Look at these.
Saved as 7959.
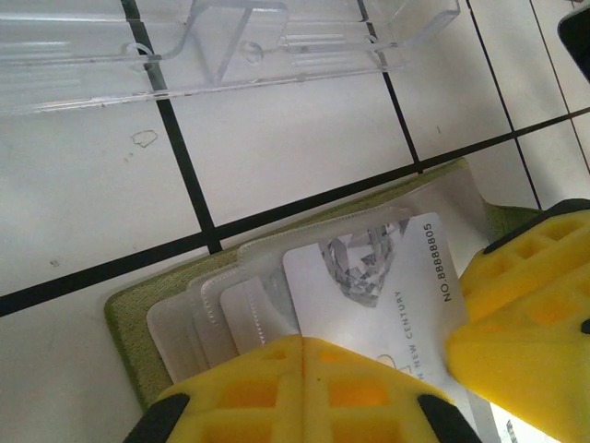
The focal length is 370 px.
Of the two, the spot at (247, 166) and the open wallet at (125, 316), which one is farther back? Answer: The spot at (247, 166)
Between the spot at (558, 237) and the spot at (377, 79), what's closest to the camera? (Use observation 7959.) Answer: The spot at (558, 237)
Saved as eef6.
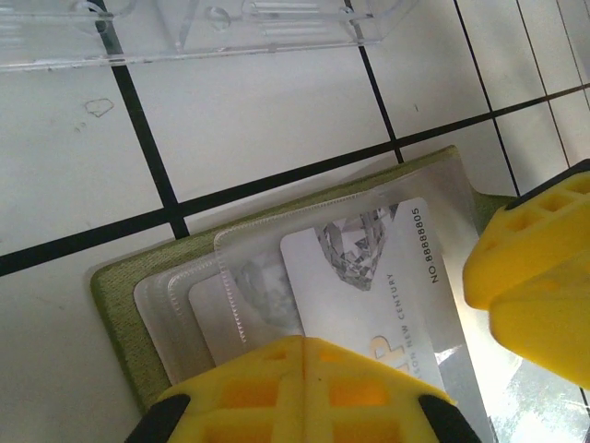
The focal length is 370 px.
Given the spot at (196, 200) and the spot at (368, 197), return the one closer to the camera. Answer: The spot at (196, 200)
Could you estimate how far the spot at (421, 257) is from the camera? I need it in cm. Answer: About 12 centimetres
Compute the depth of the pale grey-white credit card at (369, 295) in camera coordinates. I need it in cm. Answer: About 11 centimetres
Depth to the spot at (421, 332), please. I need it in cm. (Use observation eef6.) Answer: About 11 centimetres
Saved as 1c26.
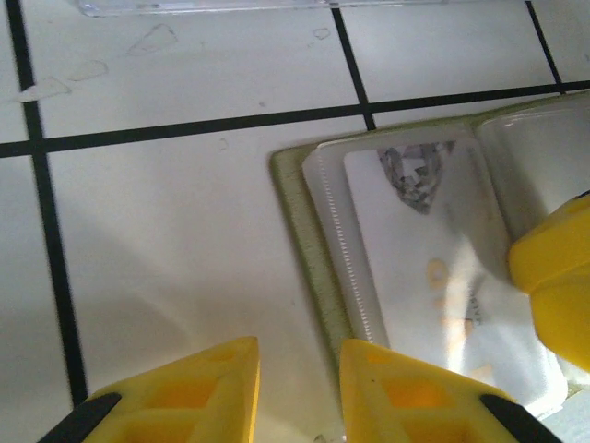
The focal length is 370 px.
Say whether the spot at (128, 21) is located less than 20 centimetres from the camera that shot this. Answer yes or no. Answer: Yes
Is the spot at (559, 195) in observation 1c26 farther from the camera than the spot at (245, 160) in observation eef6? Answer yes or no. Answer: Yes
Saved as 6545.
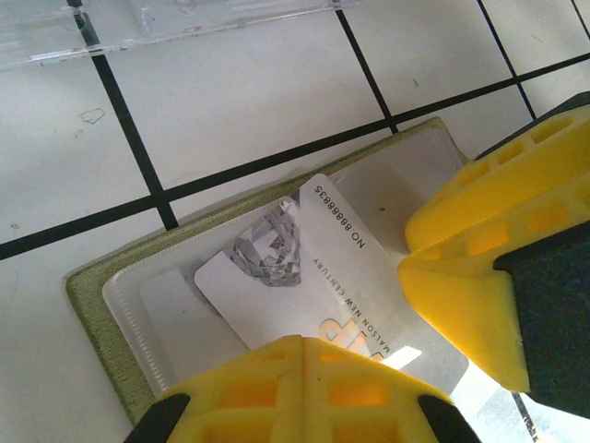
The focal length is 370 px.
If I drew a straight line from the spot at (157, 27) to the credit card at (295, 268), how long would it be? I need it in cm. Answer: About 9 centimetres
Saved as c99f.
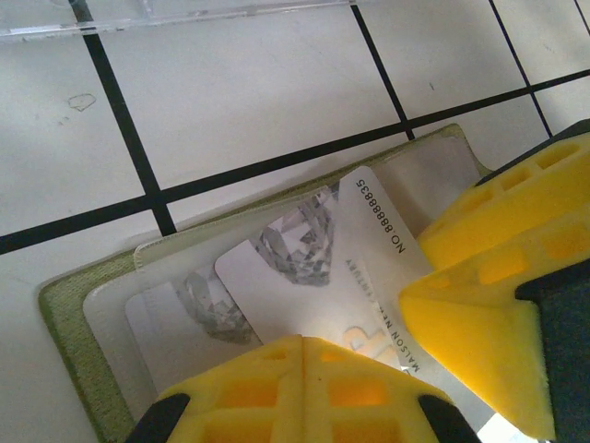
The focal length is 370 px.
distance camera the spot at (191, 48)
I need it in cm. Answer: About 11 centimetres
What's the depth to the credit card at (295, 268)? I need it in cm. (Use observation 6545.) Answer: About 11 centimetres
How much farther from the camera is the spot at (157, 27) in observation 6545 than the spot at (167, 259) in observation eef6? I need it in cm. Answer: 3 centimetres
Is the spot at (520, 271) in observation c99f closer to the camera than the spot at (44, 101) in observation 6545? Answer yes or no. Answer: Yes
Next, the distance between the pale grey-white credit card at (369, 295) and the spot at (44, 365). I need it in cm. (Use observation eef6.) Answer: About 8 centimetres
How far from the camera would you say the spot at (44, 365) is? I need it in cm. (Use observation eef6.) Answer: About 7 centimetres
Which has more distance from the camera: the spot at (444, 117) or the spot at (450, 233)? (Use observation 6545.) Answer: The spot at (444, 117)
